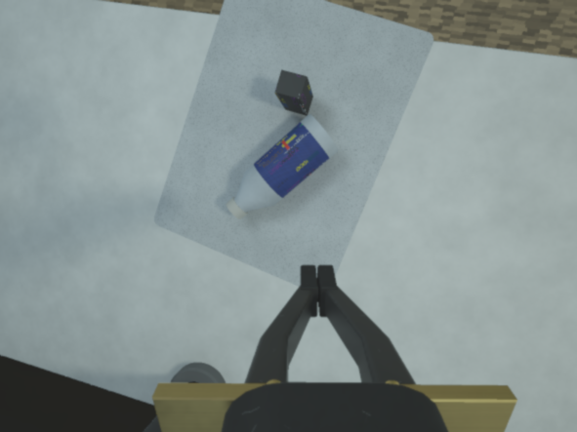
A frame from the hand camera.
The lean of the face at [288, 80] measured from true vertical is 90 deg.
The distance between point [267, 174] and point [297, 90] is 10.4 cm.
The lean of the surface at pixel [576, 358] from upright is 90 deg.
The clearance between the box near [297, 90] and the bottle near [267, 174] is 0.9 cm.
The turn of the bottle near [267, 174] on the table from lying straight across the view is 39 deg.
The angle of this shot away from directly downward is 10 deg.
